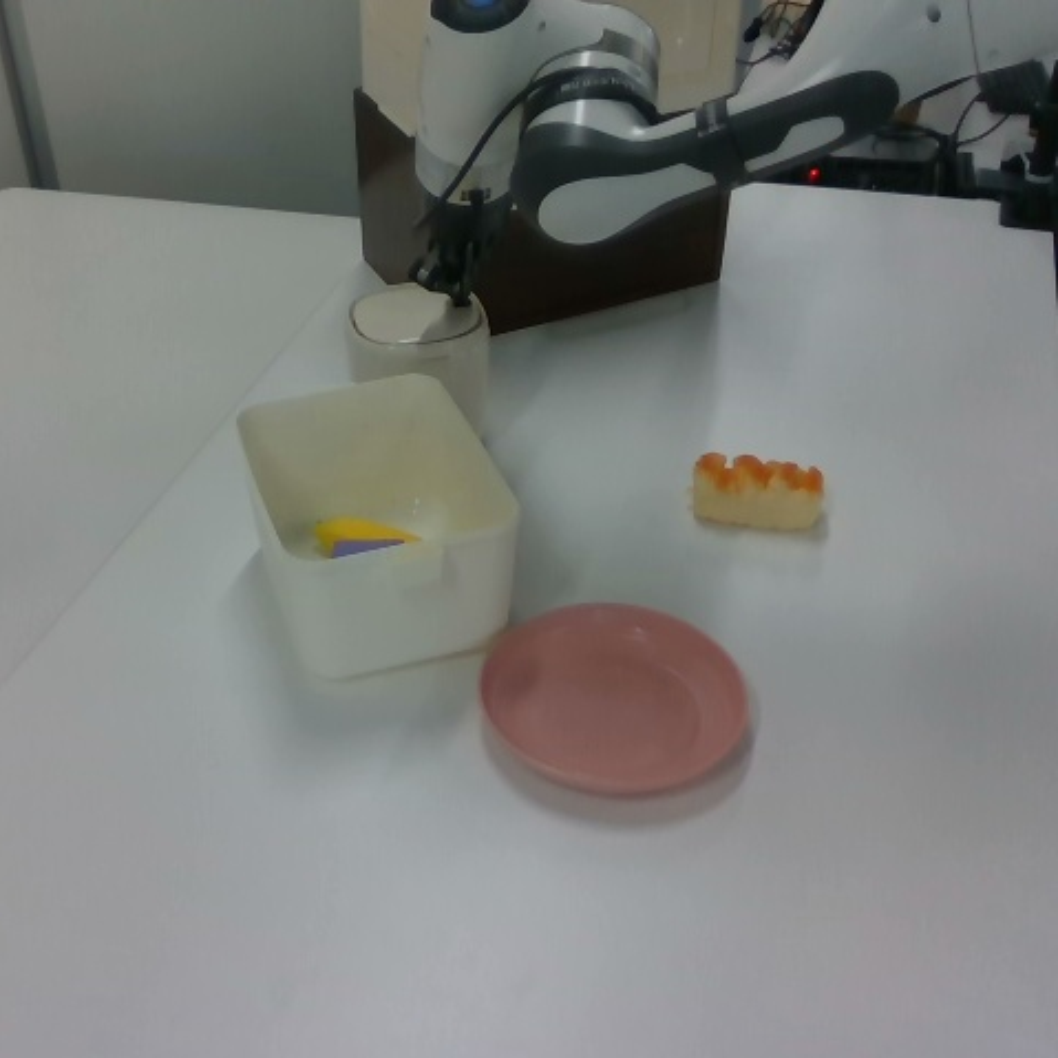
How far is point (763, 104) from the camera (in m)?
0.891
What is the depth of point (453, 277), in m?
1.222
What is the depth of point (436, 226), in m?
1.144
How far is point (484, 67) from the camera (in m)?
0.958
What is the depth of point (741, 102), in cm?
89.9
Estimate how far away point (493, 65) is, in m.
0.957
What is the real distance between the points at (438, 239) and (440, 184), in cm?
8.0
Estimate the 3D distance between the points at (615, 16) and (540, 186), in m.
0.148
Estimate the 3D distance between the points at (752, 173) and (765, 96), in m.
0.055
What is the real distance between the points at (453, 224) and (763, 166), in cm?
28.4
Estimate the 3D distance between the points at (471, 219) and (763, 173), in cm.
26.5
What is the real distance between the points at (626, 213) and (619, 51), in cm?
12.0
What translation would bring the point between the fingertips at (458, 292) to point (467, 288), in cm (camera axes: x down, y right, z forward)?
-0.2, 0.7, -1.3
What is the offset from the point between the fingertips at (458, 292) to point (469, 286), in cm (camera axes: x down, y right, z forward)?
-0.3, 0.9, -1.9
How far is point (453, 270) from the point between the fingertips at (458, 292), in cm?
5.2
